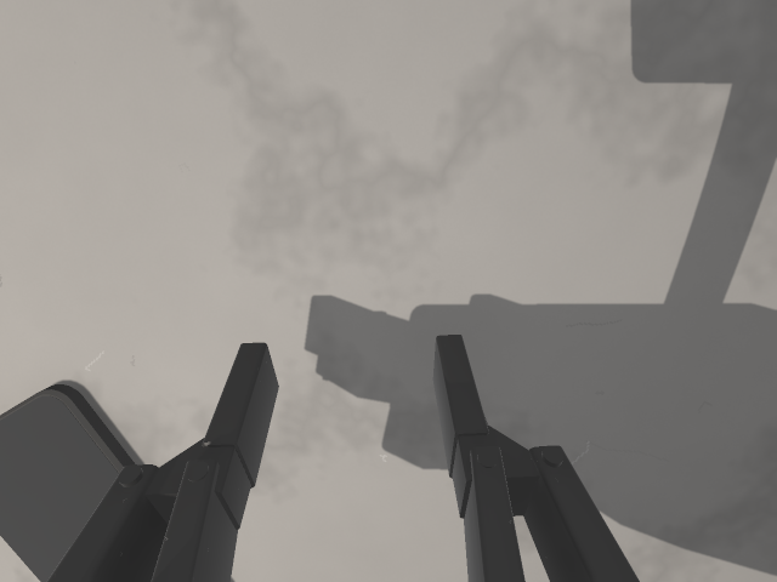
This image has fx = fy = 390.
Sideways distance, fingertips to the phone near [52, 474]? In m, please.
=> 0.133 metres to the left
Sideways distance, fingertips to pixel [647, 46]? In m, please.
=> 0.100 metres to the right
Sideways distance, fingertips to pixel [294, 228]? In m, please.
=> 0.023 metres to the left
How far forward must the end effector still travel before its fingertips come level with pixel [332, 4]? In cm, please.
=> 7.3 centimetres
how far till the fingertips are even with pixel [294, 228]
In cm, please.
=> 4.3 centimetres
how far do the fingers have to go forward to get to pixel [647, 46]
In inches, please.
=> 2.3 inches
